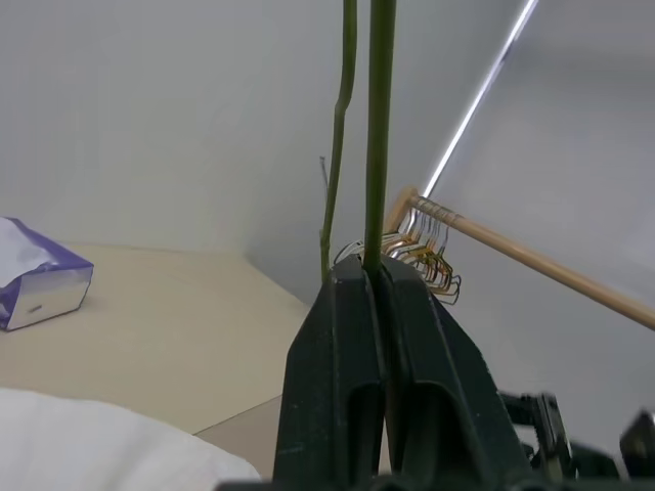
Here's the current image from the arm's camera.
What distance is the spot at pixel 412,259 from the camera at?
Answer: Approximately 32.1 in
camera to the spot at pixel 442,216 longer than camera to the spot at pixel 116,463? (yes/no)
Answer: Yes
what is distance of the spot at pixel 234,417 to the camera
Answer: Approximately 16.5 in
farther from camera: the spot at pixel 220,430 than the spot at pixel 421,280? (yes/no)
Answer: Yes
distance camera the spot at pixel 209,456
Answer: Approximately 12.5 in
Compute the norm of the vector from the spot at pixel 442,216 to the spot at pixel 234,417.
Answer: Approximately 22.2 in
